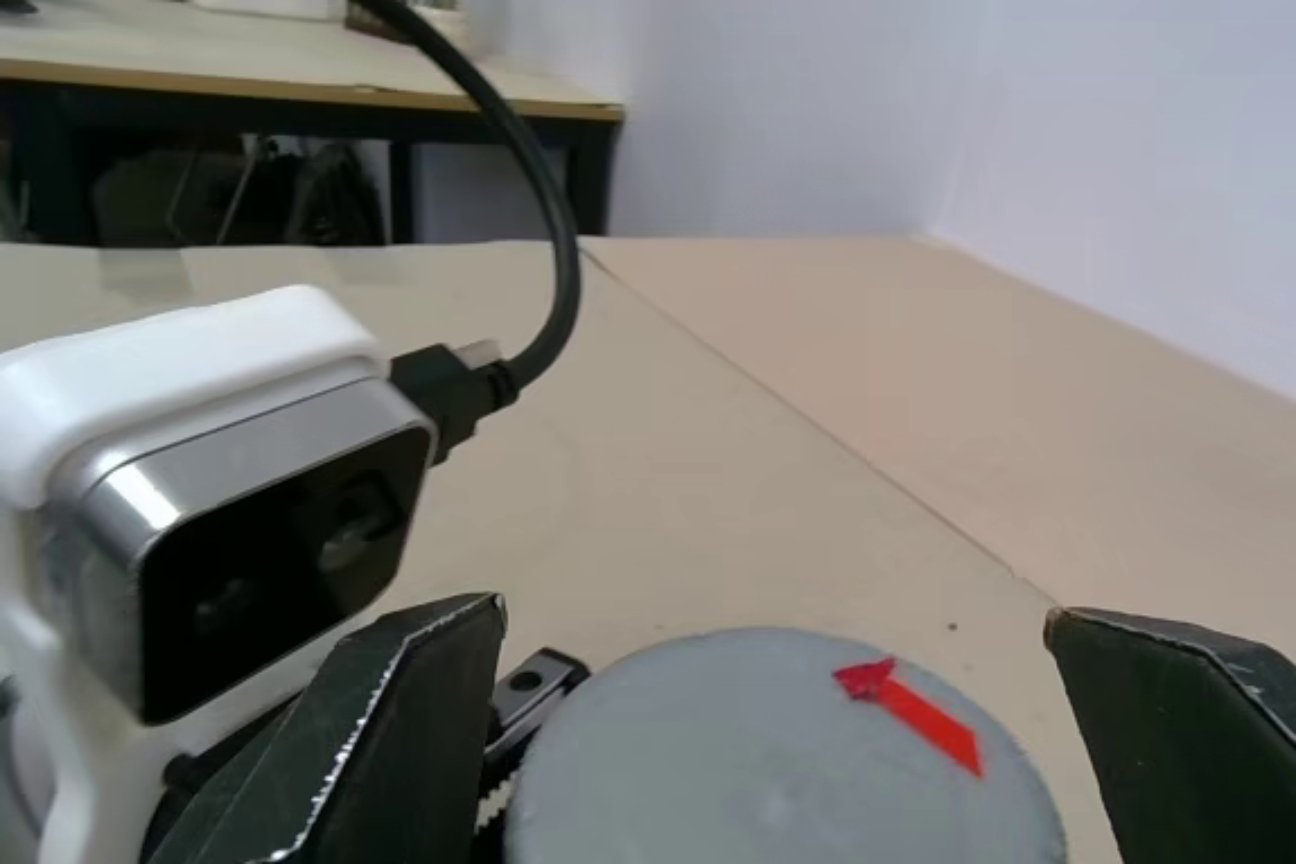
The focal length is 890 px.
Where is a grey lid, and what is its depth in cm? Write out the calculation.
Position in the image: (734, 833)
Edge pixels: (509, 844), (1062, 844)
Span in the image = 1062 − 509 = 553 px
Actual span ≈ 4.8 cm
Depth = focal length × actual span ÷ span in the image = 890 × 4.8 ÷ 553 = 7.7 cm
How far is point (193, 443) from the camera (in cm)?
10.0
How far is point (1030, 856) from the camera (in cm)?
7.7
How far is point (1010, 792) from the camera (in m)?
0.08
